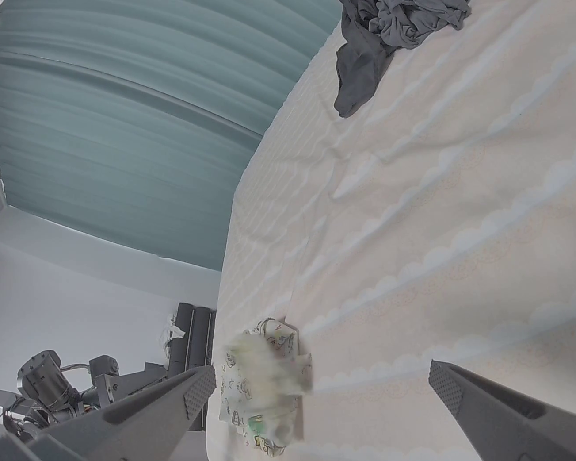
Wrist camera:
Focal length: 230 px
1. Which is nearer to the camera, would you say: point x=469, y=304 or point x=348, y=425?
Comparing point x=469, y=304 and point x=348, y=425, the smaller distance from the camera belongs to point x=469, y=304.
2. which one closer to camera, point x=502, y=94 or point x=298, y=72?
Of the two, point x=502, y=94 and point x=298, y=72, the one nearest the camera is point x=502, y=94.
3. So how much further back is point x=215, y=95 than point x=260, y=423, then, in cm?
Relative to point x=260, y=423, point x=215, y=95 is further back by 108.4 cm.
4. In this picture, how far from the camera is point x=483, y=337, in cm?
From the lens, point x=483, y=337 is about 11.0 cm away.
5. How far is point x=469, y=304 located from point x=348, y=425, in cm?
The distance from point x=469, y=304 to point x=348, y=425 is 16.8 cm.
